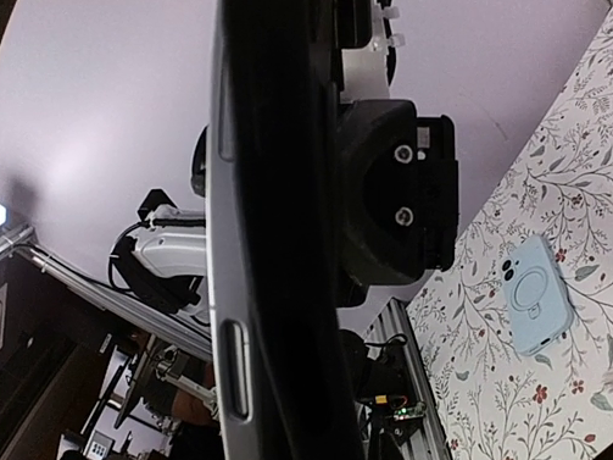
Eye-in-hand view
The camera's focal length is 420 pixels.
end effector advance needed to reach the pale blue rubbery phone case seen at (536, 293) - 301 mm
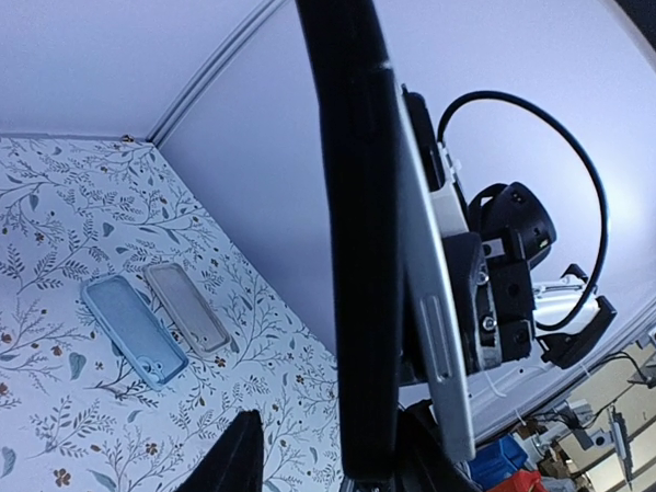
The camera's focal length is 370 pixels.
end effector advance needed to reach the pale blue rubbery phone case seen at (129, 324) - 251 mm
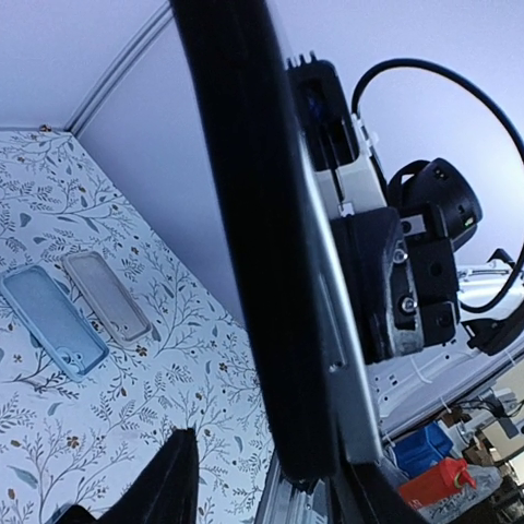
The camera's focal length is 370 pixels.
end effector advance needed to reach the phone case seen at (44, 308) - 261 mm
